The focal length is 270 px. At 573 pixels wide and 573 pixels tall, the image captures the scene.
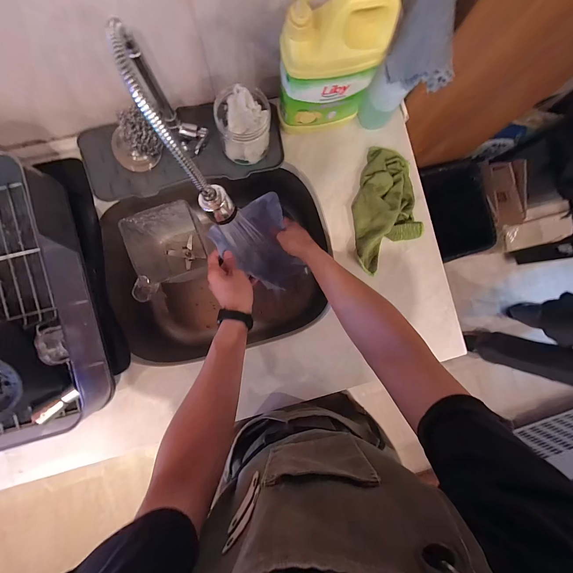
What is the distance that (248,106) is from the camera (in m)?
0.434

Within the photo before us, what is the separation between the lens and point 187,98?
1.610 feet

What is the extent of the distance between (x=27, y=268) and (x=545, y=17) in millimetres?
948

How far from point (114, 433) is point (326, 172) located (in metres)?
0.651

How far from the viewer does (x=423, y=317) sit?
0.549m

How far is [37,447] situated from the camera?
19.63 inches

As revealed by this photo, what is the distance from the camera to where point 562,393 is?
4.035ft

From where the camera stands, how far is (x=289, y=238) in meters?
0.533

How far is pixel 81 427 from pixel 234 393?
0.343 meters

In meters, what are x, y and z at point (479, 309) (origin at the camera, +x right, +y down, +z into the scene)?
(1.068, 0.125, 1.493)

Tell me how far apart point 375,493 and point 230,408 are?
0.740ft

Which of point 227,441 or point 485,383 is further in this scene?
point 485,383

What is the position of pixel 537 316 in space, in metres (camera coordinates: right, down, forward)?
(1.116, 0.134, 1.202)

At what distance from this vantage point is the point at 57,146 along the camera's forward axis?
493 millimetres

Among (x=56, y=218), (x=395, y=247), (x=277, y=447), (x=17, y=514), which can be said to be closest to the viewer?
(x=277, y=447)

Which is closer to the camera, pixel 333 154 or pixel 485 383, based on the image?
pixel 333 154

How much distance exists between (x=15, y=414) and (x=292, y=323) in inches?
23.18

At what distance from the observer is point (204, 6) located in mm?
360

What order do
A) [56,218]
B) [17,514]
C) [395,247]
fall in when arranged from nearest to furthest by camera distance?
[56,218] < [395,247] < [17,514]

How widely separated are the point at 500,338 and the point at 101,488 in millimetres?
2158

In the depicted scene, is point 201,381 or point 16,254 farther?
point 16,254

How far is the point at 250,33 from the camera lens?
40.5 centimetres

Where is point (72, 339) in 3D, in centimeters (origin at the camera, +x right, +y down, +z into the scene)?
(-35.5, 8.9, 44.8)
